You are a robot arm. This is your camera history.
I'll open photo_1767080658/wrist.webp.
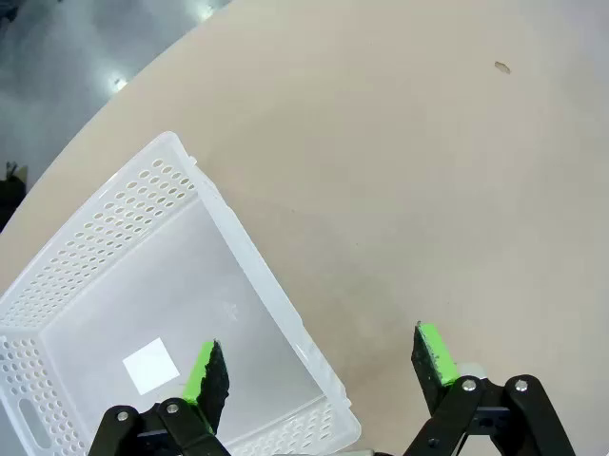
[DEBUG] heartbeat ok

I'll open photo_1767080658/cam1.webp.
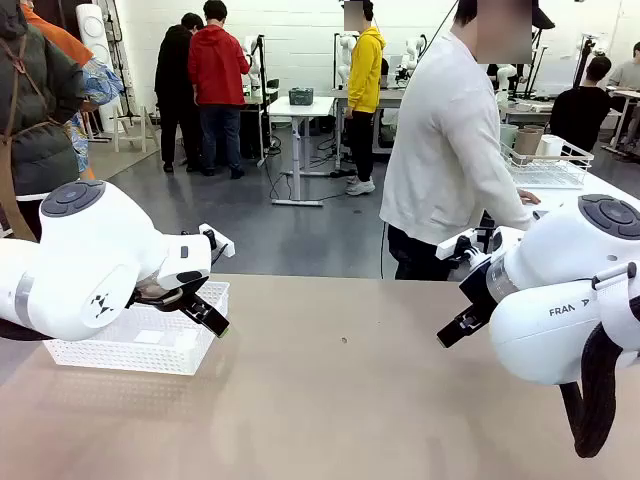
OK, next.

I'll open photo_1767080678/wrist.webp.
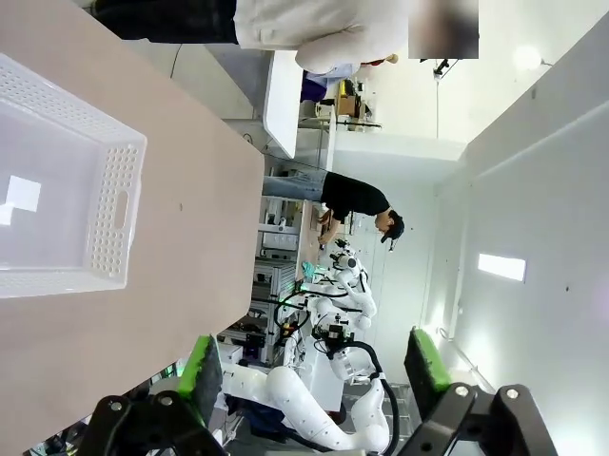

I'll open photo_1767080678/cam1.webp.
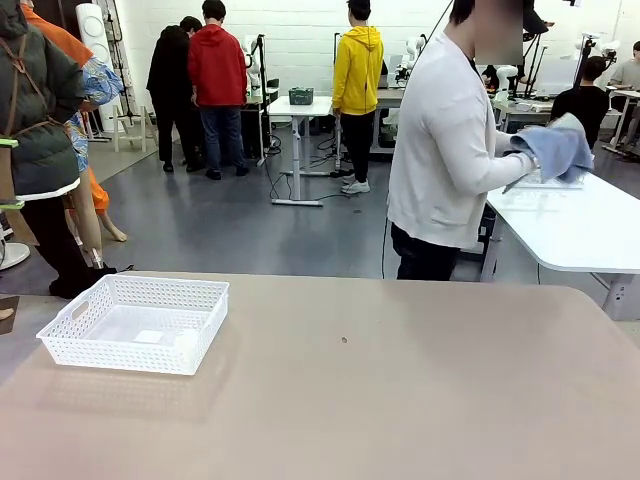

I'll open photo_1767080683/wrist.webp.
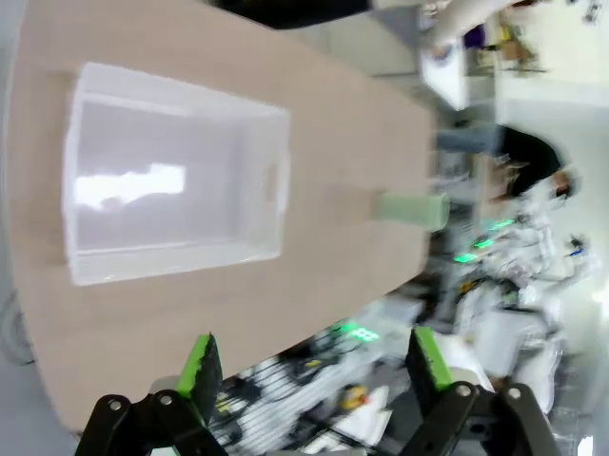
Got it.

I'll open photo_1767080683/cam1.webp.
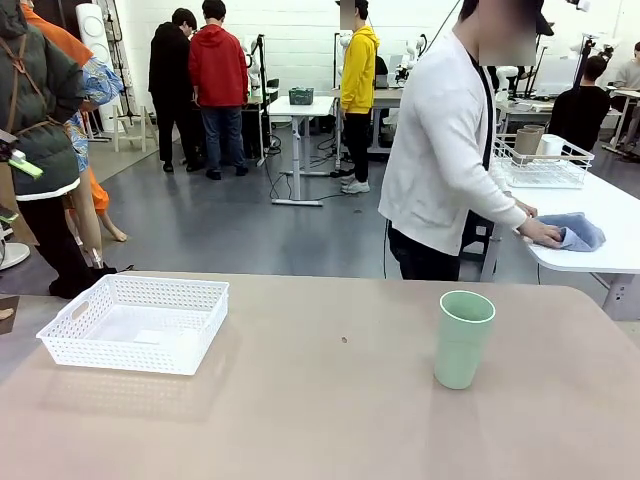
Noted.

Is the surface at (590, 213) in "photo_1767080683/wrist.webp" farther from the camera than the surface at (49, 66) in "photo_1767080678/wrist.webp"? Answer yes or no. Yes
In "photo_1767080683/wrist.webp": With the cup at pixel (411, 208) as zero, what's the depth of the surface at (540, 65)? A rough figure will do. 1962mm
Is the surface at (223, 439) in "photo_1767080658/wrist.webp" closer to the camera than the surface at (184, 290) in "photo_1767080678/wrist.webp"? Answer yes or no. Yes
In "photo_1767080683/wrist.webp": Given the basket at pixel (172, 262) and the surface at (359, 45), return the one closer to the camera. The basket at pixel (172, 262)
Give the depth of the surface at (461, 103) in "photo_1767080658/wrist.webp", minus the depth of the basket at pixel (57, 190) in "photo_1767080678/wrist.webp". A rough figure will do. -115mm
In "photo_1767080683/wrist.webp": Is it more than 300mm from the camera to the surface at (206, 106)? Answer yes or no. Yes
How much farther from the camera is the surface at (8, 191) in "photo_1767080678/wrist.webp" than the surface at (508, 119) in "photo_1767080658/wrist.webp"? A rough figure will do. 44mm
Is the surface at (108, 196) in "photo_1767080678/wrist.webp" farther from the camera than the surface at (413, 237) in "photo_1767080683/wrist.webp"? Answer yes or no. No
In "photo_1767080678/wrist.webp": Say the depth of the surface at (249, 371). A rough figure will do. 1078mm
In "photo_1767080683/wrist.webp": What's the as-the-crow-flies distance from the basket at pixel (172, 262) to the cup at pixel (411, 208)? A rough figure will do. 606mm
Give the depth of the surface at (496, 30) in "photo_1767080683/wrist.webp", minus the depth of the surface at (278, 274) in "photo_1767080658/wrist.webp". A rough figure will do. 2469mm
